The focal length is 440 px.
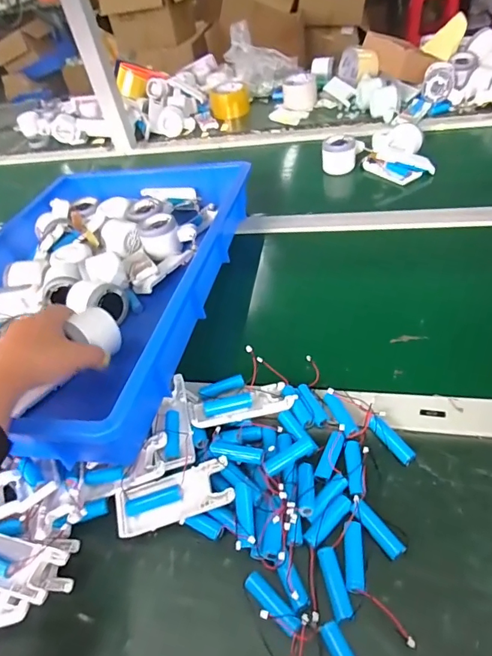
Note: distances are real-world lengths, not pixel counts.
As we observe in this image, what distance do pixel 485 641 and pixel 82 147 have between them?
1180 millimetres

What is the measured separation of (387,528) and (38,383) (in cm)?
31.7

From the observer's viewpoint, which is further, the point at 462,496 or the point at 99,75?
the point at 99,75

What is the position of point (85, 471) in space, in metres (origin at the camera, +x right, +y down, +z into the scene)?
(-0.157, 0.140, 0.431)

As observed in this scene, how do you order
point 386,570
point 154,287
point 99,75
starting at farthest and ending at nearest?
point 99,75, point 154,287, point 386,570

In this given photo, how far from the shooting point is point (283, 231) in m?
0.702

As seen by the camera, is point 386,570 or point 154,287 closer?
point 386,570

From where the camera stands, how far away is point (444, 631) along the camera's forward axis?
31.8 centimetres

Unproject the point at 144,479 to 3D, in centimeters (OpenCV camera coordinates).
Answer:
(-9.3, 13.9, 40.5)

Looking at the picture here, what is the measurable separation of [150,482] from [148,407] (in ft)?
0.224

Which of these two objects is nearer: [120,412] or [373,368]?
[120,412]

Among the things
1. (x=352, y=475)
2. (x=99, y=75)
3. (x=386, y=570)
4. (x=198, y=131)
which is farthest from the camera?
(x=198, y=131)

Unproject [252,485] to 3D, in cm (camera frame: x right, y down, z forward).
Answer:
(0.6, 13.7, 38.4)

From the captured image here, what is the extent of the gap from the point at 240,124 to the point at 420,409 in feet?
2.953

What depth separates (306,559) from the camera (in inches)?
14.12

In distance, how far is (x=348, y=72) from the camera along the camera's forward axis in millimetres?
1010

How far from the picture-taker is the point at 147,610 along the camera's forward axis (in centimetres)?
35.7

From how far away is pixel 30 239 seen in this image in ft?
2.310

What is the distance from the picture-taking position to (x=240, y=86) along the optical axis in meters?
1.070

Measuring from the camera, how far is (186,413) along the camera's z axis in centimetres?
46.7

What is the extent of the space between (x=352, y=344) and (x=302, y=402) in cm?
10.5

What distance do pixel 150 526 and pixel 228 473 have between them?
8.3 centimetres

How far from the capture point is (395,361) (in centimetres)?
48.7
